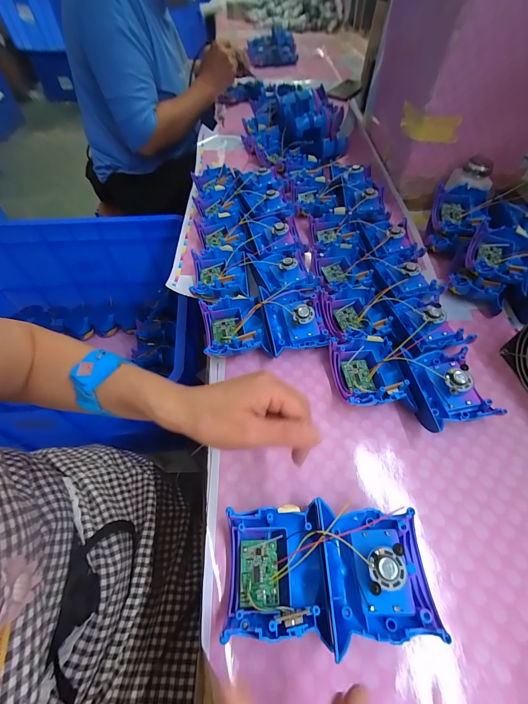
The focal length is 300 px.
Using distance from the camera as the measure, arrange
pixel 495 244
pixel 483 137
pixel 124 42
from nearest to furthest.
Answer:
pixel 495 244 < pixel 483 137 < pixel 124 42

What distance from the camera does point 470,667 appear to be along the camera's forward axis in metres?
0.222

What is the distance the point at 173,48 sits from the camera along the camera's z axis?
2.332ft

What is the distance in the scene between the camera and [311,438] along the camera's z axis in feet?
0.766

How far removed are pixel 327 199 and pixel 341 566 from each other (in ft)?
1.674

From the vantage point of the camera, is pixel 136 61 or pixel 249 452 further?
pixel 136 61

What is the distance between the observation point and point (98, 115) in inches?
29.81

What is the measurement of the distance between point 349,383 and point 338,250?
0.728 feet

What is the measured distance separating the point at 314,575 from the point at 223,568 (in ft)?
0.252

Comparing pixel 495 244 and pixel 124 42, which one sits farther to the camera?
pixel 124 42

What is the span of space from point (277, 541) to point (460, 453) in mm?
211

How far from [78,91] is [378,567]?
1104 millimetres

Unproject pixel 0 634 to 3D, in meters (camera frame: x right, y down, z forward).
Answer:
(-0.155, 0.166, 0.176)

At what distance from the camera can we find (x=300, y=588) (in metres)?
0.240

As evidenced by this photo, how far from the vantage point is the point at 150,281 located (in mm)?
851

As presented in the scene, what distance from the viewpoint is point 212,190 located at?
54.6 centimetres

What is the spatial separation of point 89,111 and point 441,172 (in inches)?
33.76

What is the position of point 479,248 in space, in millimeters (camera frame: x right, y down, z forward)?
(301, -144, 419)

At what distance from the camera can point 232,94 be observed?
868mm

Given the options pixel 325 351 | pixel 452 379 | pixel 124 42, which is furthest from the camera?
pixel 124 42

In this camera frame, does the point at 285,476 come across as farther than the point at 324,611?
Yes

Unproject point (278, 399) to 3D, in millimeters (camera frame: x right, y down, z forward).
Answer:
(12, 38, 237)

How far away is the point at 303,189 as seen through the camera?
1.800 feet
